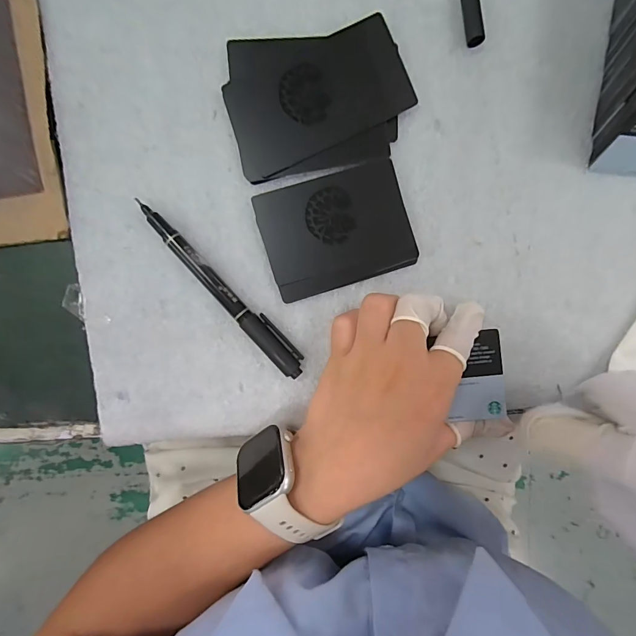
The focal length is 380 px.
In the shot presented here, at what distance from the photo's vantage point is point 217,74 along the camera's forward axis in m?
0.23

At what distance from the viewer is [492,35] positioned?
0.23 m

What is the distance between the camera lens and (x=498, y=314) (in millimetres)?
234

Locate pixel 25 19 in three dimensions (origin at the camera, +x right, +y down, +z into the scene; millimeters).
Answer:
(-154, -156, 226)

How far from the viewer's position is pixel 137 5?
0.755ft

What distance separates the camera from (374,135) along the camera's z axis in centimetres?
23.1

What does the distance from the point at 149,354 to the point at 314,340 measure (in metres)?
0.10

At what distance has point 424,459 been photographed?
0.20 meters

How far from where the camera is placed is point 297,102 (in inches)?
8.96

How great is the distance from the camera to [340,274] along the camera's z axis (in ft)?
0.77

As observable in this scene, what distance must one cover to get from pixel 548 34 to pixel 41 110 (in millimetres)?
292

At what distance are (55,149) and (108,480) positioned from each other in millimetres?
997

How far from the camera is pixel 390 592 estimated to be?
0.19 metres

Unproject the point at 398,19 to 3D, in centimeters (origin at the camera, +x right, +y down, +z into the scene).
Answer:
(4.7, -16.8, 23.1)

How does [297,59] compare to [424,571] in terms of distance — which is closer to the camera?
[424,571]

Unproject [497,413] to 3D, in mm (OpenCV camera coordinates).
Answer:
(108, 58, 218)

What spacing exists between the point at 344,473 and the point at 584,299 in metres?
0.18

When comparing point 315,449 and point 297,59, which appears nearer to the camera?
point 315,449

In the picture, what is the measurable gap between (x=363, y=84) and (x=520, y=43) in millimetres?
96

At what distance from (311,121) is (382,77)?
4.8cm
